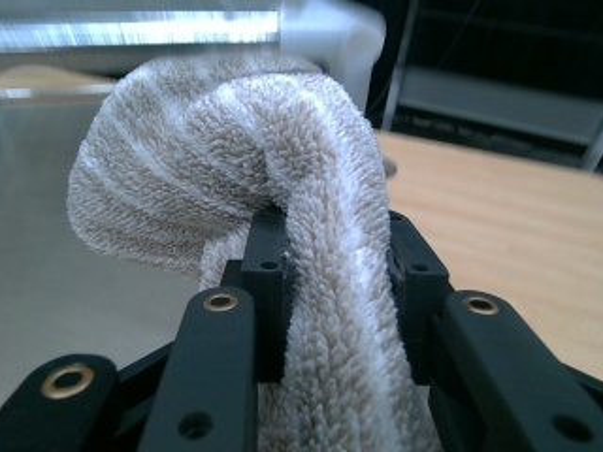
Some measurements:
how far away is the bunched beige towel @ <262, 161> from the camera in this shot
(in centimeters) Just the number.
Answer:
9.7
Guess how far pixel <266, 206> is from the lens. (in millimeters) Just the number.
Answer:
104
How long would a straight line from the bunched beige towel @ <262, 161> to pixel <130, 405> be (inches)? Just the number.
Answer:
2.3
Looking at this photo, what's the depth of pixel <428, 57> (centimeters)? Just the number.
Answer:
158.5
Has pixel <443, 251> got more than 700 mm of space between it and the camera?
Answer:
no
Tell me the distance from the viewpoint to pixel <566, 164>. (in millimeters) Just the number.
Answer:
1535
